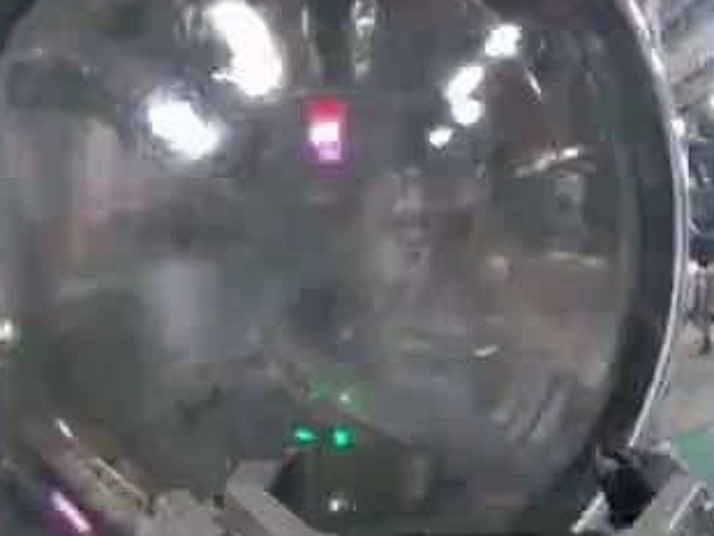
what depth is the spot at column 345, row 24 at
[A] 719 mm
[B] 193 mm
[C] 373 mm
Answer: [C]
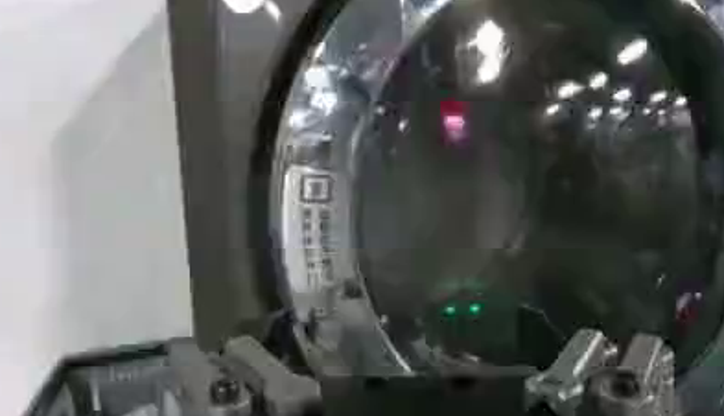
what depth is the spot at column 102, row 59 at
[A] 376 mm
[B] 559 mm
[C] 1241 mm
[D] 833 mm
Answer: [C]
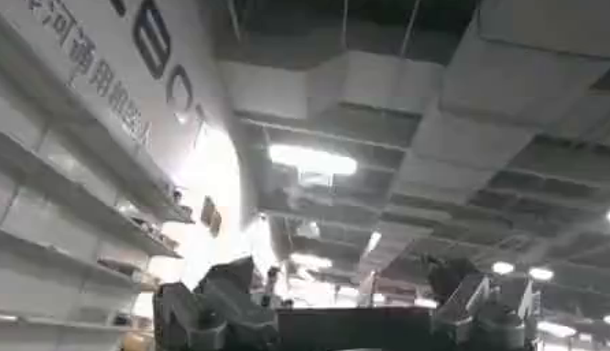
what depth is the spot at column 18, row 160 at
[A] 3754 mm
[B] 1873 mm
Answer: [B]
